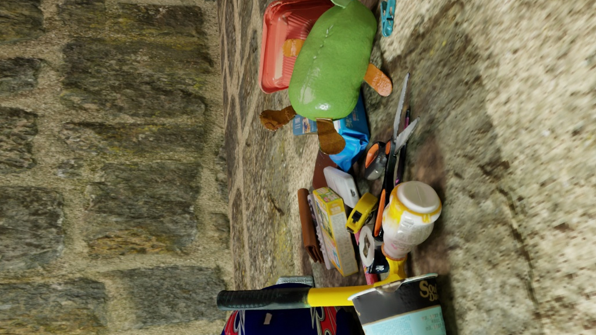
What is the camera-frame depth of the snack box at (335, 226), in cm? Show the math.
Edges: (324, 186), (346, 276)
True size across the line of sight: about 16.1 cm
Size in the image = sqrt((346 - 324)^2 + (276 - 186)^2) = 93 px
Focal length: about 530 px
Depth = focal length * true size / size in the image = 530 * 16.1 / 93 = 91.8 cm
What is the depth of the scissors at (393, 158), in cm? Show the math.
Edges: (408, 73), (377, 239)
True size across the line of sight: about 23.2 cm
Size in the image = sqrt((408 - 377)^2 + (239 - 73)^2) = 169 px
Depth = focal length * true size / size in the image = 530 * 23.2 / 169 = 72.8 cm
